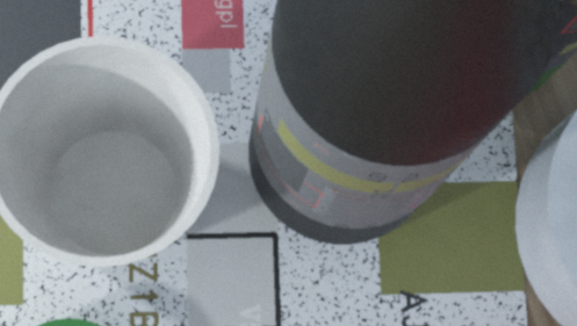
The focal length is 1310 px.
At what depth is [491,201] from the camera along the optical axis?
1.750ft

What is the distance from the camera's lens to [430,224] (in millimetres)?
529

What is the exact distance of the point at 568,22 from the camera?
0.44 m

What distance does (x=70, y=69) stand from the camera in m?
0.46

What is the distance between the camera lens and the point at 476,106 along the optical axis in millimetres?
337

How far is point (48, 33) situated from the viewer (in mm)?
534

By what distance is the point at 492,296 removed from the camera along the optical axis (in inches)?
20.67

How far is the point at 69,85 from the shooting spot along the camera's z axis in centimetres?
47.5
